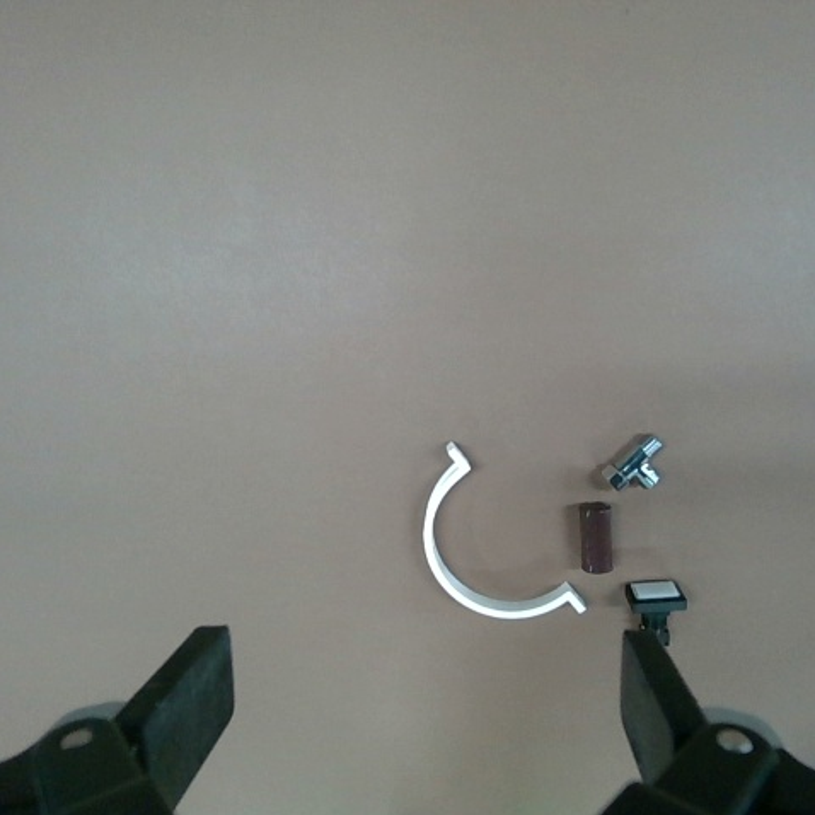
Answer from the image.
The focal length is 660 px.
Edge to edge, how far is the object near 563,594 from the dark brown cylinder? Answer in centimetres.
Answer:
2 cm
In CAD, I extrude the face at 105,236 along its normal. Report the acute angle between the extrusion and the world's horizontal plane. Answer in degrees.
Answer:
90°
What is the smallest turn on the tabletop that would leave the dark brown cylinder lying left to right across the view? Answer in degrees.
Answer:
88°
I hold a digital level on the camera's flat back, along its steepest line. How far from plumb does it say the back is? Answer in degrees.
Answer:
81°
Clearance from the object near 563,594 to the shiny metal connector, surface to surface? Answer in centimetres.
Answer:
9 cm
